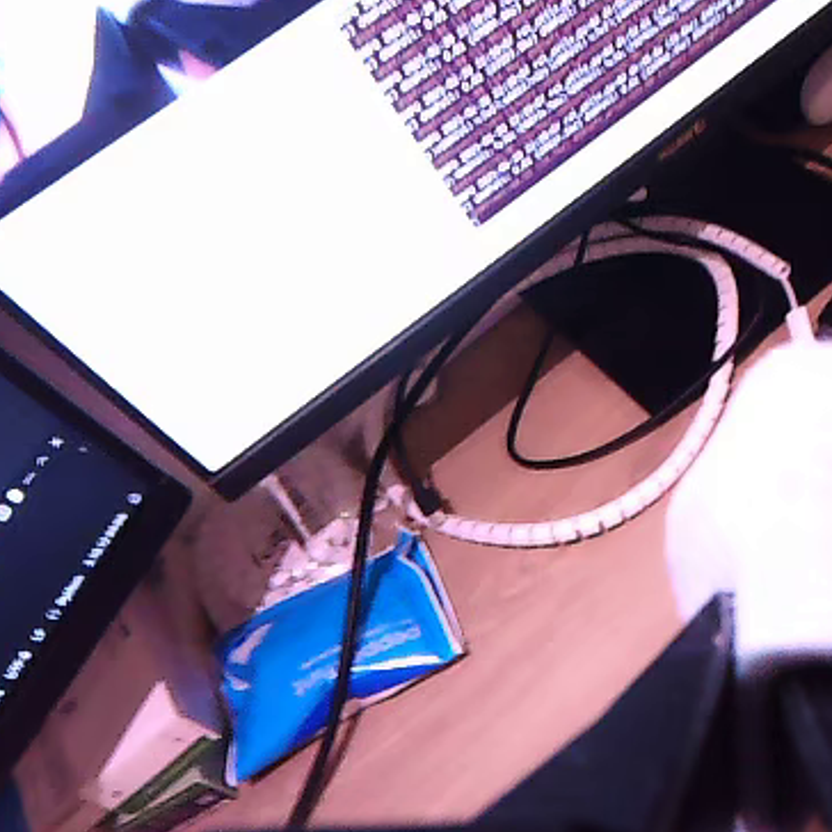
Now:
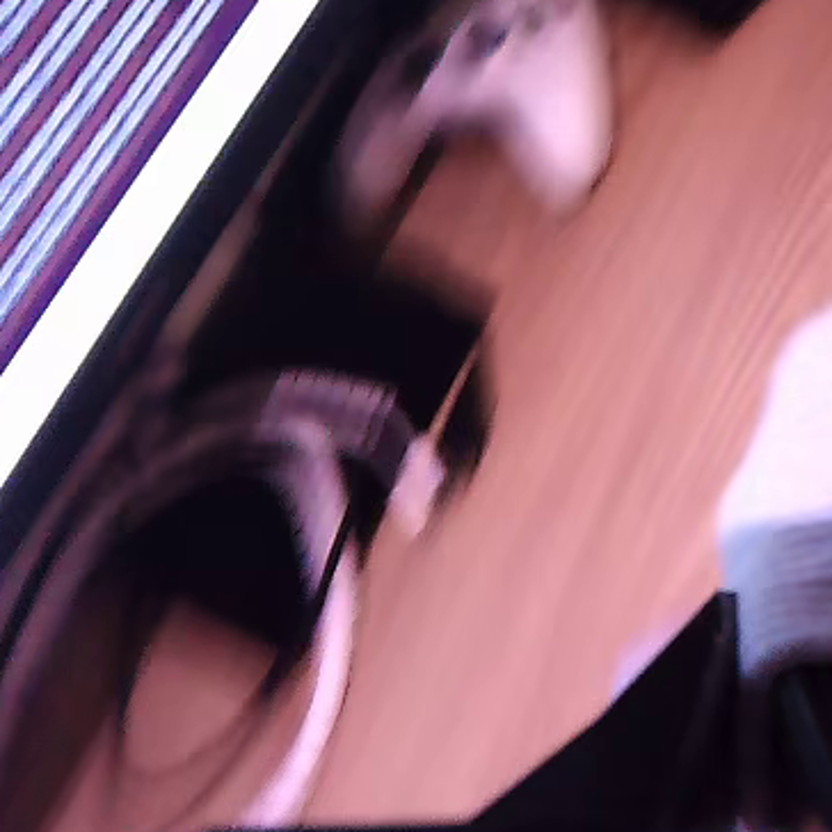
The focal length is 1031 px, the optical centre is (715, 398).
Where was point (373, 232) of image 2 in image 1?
[808, 142]
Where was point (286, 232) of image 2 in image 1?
[737, 120]
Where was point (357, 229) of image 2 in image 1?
[793, 139]
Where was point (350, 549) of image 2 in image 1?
[726, 364]
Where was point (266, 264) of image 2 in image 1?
[715, 138]
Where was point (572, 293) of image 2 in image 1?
out of view
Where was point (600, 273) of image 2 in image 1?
out of view
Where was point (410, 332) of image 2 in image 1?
[819, 228]
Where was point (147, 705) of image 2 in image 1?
[538, 413]
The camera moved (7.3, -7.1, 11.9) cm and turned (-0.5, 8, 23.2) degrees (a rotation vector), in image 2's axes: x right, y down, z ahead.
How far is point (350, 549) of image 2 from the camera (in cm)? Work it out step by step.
Match in image 1: (726, 364)
Lens distortion: small
Without the rotation = (726, 364) rotated by (0.5, -8, -23.2) degrees = (569, 382)
Parallax in x = 569 - 350 = 219 px
Pixels from centre = 569 - 715 = -146 px
Depth = (focal length × move right - pixels from centre × move ahead) / parallax = (1031 × 7.3 - (-146) × 11.9) / 219 = (7526.3 - (-1737.4)) / 219 = 9263.7 / 219 = 42.3 cm
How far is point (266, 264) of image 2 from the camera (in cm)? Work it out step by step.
Match in image 1: (715, 138)
Lens distortion: small
Without the rotation = (715, 138) rotated by (0.5, -8, -23.2) degrees = (467, 175)
Parallax in x = 467 - 266 = 201 px
Pixels from centre = 467 - 715 = -248 px
Depth = (focal length × move right - pixels from centre × move ahead) / parallax = (1031 × 7.3 - (-248) × 11.9) / 201 = (7526.3 - (-2951.2)) / 201 = 10477.5 / 201 = 52.1 cm
